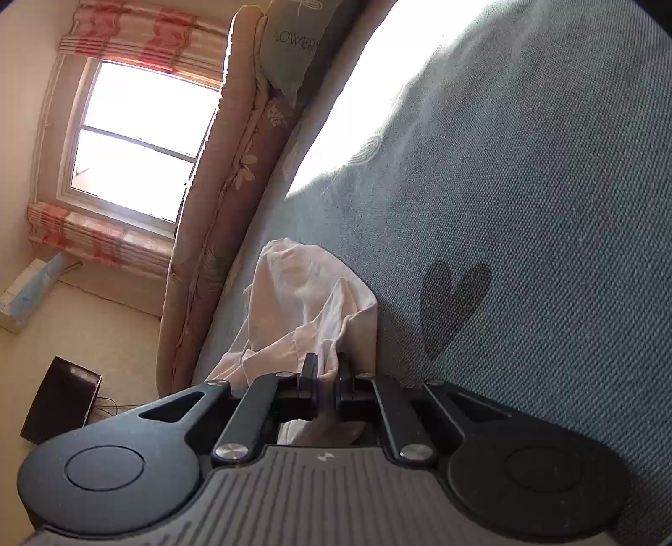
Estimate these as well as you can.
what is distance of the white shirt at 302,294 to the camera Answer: About 197 mm.
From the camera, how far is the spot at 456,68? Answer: The camera is 137 mm from the spot at 456,68.
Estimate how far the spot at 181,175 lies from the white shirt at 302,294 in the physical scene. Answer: Around 2649 mm, point to point.
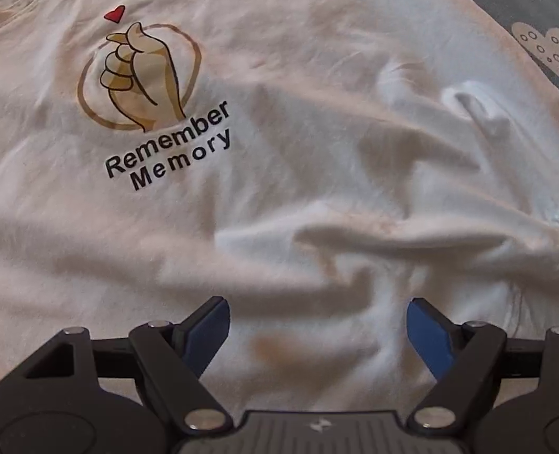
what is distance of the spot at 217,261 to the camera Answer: About 197 mm.
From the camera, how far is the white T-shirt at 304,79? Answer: The camera is 219 mm from the white T-shirt at 304,79.
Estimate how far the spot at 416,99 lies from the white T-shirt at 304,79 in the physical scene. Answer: Around 69 mm, point to point.
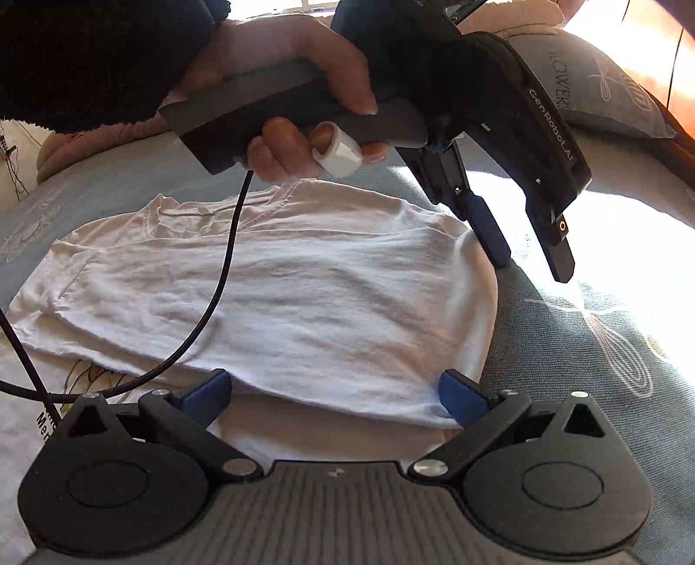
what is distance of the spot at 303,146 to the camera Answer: About 138 mm.
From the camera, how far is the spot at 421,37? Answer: The camera is 104 mm from the spot at 421,37.
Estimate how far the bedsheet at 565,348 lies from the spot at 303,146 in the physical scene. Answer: Around 174 mm, point to point.
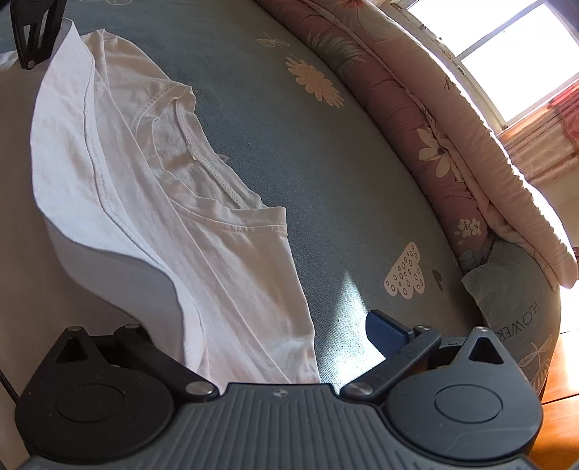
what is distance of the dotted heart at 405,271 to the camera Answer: About 341 mm.
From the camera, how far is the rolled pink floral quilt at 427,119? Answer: The camera is 491 mm from the rolled pink floral quilt at 427,119.
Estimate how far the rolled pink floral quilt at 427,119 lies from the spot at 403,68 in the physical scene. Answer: Around 130 mm, point to point.
